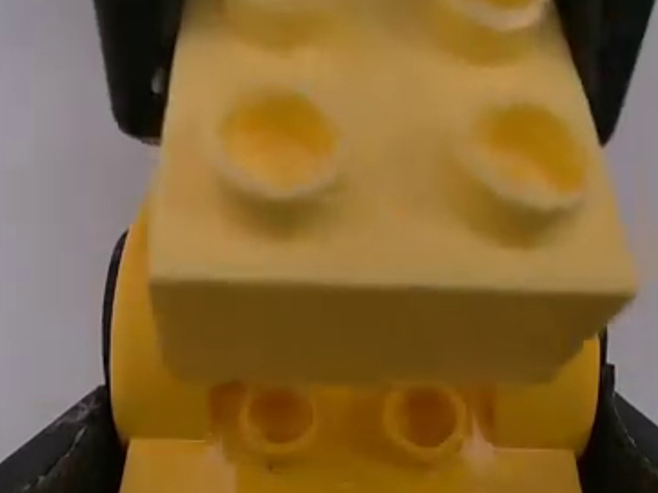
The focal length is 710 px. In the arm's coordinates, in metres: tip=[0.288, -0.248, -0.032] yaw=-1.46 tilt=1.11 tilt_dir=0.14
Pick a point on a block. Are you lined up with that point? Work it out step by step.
Block: at (386, 157)
Going straight down, the gripper lands at: (340, 430)
Gap right in the picture ≈ 0.006 m
Gap up in the picture ≈ 0.001 m
Picture right, in the arm's axes = (cos(yaw), sin(yaw)) = (cos(-1.46), sin(-1.46)) = (0.111, -0.994)
Picture up, in the arm's axes = (-sin(yaw), cos(yaw)) = (0.994, 0.111)
Move = gap right × picture right + gap up × picture up = 0.006 × (0.111, -0.994) + 0.001 × (0.994, 0.111) = (0.002, -0.006) m
Goal = tip + move = (0.288, -0.248) + (0.002, -0.006) = (0.290, -0.254) m
Length of the move = √(0.002² + (-0.006)²) = 0.006 m
Lined up (within 0.02 m)? 0.006 < 0.02, so yes
